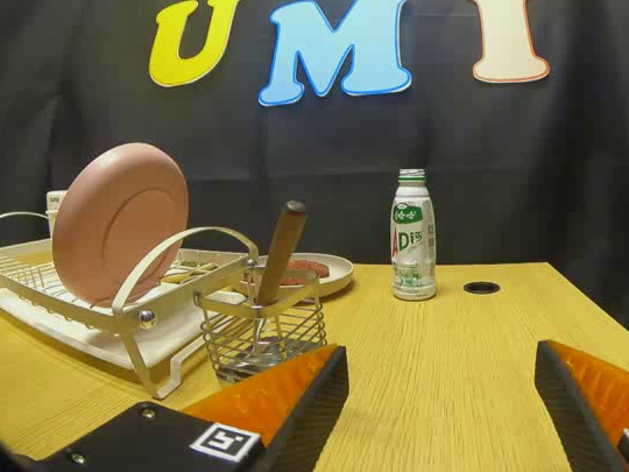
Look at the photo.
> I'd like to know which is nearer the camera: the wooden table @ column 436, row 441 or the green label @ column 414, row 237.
the wooden table
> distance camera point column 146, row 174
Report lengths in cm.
35.5 centimeters
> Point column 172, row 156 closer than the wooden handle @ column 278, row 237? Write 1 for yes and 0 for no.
0
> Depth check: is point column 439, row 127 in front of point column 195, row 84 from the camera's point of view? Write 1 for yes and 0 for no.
1
